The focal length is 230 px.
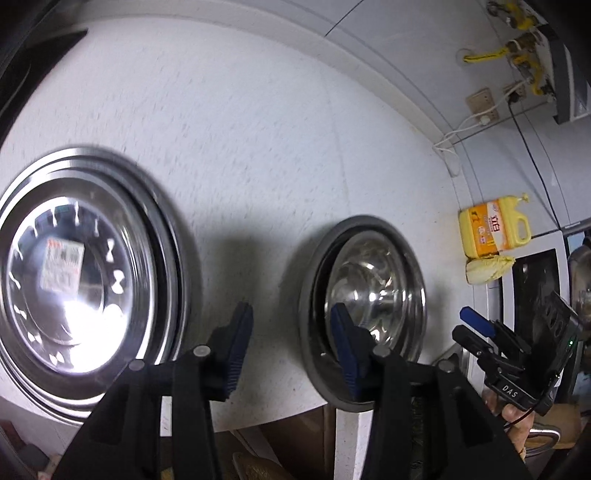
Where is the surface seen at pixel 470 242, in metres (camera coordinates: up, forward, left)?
(0.020, 0.503, -0.503)

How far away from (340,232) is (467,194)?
0.67 m

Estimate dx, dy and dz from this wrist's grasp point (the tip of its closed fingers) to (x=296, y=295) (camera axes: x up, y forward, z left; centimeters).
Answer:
(-0.9, 8.6, -0.4)

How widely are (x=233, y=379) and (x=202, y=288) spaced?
4.25 inches

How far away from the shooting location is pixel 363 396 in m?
0.07

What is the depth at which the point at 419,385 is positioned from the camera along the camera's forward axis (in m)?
0.06

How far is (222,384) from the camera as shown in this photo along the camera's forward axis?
6.8 centimetres

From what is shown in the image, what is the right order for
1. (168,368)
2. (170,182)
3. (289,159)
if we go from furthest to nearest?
(289,159)
(170,182)
(168,368)

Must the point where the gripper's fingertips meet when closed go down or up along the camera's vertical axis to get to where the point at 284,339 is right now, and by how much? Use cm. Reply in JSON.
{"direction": "down", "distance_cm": 4.8}

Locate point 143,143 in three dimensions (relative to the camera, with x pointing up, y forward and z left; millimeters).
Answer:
(98, 162, 138)

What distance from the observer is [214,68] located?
8.53 inches

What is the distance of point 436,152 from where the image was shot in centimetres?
58.9

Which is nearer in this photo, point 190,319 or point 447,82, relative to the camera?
point 190,319

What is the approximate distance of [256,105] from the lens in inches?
9.40

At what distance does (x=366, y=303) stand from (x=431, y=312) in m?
0.22

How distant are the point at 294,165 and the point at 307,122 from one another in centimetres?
8.6

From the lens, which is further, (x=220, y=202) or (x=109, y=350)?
(x=220, y=202)

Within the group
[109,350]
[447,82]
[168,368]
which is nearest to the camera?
[168,368]

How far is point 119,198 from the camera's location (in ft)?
0.42

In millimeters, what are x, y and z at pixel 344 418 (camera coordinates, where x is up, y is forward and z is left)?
(-209, 220, -64)

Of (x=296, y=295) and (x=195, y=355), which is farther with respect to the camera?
(x=296, y=295)

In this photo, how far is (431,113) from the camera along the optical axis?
48.3 cm

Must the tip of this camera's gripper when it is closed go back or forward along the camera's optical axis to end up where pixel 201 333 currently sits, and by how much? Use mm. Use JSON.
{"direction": "forward", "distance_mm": 32}

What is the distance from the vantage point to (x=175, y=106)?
0.18 meters

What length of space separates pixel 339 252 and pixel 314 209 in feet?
0.24

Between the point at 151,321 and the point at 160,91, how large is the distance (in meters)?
0.23

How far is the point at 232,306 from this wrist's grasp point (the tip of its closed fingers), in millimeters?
73
